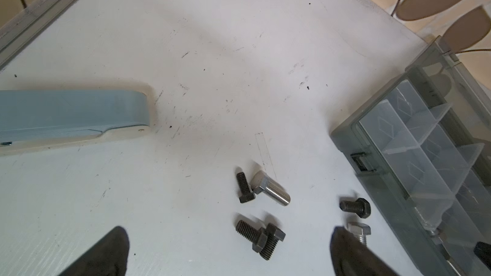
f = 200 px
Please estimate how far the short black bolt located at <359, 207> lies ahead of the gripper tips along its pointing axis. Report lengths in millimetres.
133
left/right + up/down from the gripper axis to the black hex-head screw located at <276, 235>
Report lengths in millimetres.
54 to the right and 122 down
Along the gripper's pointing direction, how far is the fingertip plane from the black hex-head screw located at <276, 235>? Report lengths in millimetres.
91
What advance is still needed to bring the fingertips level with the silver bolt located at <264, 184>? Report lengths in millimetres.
124
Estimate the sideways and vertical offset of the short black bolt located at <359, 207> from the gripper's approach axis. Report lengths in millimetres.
175 to the right and 129 down
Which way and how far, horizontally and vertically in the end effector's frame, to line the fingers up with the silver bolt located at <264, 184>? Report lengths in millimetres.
43 to the right and 82 down
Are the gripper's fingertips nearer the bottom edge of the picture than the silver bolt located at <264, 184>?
yes
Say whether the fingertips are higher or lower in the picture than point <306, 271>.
higher
